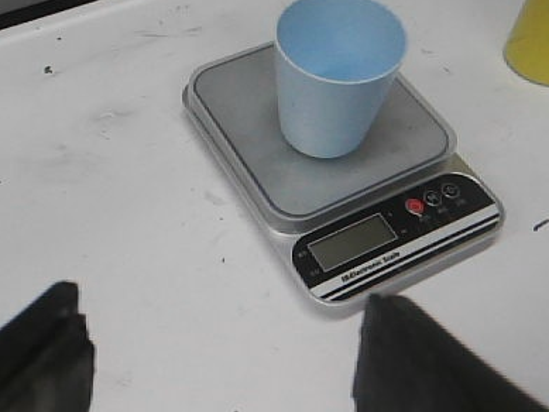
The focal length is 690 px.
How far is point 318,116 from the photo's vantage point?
39.9cm

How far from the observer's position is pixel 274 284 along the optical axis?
43.4 cm

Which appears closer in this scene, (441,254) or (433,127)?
(441,254)

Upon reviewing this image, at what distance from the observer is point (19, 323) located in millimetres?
98

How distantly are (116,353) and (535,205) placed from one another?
294mm

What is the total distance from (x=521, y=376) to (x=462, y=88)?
0.23 meters

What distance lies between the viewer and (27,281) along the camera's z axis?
42.2 centimetres

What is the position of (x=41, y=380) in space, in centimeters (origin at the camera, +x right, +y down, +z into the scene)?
(-3.1, 2.3, 9.3)

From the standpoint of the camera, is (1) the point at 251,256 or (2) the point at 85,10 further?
(2) the point at 85,10

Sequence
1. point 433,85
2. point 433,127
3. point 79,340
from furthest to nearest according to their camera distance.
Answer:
point 433,85
point 433,127
point 79,340

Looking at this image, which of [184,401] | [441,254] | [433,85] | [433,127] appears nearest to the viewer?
[184,401]

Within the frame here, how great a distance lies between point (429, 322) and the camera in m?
0.10

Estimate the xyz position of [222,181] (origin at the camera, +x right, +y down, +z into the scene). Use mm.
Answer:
(-36, -17, 476)

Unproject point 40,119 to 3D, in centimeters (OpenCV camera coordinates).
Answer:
(-17.1, -6.3, 49.6)

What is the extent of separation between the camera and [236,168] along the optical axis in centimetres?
44.6

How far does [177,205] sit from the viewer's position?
18.19 inches

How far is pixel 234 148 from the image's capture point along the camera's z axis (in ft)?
1.46

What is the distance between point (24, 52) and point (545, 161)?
40.0cm

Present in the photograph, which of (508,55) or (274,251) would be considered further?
(508,55)

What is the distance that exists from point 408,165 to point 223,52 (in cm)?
18.8

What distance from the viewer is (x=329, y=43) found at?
1.425 feet

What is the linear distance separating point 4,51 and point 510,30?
0.41 meters

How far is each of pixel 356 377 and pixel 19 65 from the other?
1.553 feet
